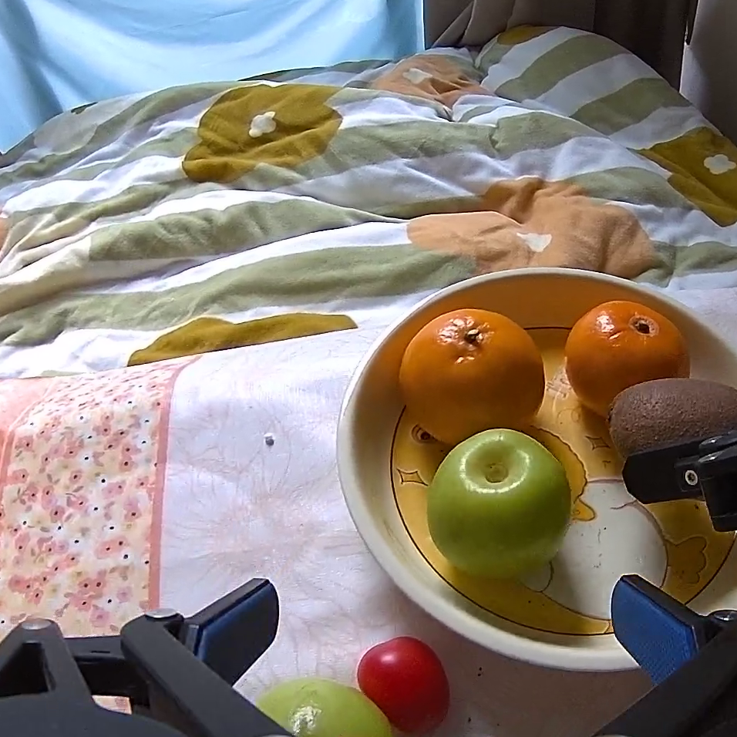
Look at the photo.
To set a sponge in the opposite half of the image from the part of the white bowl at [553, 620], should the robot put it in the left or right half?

left

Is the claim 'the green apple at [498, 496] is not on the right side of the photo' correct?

no

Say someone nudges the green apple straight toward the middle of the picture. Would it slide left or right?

left

